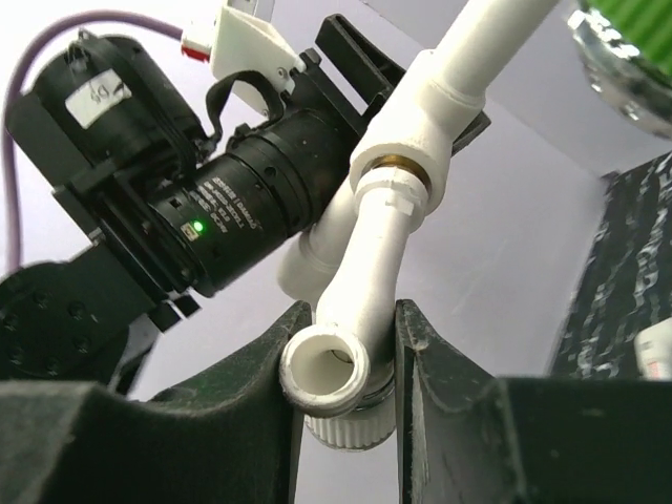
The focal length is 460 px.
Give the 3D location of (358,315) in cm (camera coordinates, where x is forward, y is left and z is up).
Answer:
(11.9, -0.6, -1.7)

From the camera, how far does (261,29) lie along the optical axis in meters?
0.249

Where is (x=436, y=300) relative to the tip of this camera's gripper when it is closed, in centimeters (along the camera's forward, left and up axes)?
(51.8, -14.5, -5.3)

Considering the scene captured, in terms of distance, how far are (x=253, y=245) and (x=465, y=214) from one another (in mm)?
552

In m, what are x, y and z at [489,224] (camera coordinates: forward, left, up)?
(0.718, -0.250, 0.045)

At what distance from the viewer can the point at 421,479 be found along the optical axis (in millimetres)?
29

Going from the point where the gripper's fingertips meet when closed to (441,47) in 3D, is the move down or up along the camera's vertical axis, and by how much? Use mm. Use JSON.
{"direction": "up", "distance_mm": 93}

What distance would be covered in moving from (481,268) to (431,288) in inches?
3.76

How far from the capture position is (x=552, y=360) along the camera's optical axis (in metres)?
0.617

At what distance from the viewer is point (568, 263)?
74.5 centimetres

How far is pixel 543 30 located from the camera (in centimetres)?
62.2

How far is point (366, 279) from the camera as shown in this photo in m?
0.129

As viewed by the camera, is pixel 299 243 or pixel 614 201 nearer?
pixel 299 243

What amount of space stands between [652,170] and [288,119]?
2.127ft

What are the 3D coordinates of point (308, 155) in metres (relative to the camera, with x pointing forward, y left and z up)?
(0.233, 0.013, 0.048)

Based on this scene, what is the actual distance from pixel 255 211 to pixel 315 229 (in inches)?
1.67

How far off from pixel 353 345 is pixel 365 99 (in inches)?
7.06

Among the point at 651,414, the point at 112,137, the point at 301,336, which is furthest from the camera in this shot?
the point at 112,137

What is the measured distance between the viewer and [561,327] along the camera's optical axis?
25.29 inches

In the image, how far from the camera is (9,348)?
0.624 feet

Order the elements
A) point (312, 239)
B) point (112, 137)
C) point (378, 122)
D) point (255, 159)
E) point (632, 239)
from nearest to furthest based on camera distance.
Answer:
point (378, 122), point (112, 137), point (255, 159), point (312, 239), point (632, 239)

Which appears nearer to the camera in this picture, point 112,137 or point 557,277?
point 112,137

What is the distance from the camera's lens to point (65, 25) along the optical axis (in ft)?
0.969

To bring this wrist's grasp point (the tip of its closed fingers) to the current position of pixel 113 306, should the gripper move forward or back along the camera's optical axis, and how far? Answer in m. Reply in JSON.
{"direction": "forward", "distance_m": 0.045}

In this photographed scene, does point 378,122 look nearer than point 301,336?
No

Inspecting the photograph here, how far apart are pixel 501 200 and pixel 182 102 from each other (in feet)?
2.038

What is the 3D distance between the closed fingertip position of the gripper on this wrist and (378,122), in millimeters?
74
